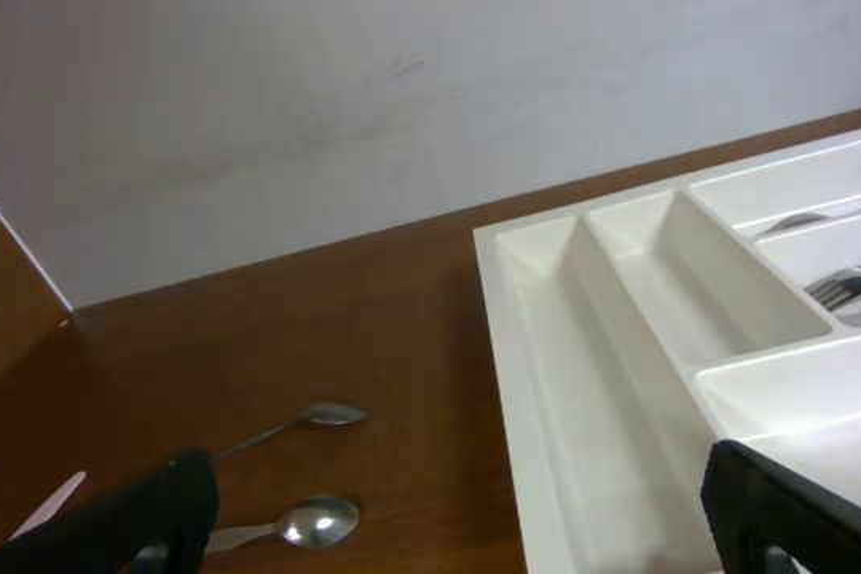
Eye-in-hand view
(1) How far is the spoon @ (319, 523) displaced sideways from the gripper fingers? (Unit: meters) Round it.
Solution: left 0.08
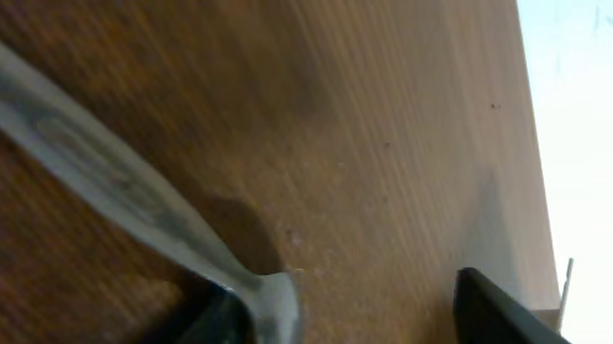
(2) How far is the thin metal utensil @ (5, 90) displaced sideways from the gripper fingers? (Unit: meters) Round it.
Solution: left 0.05
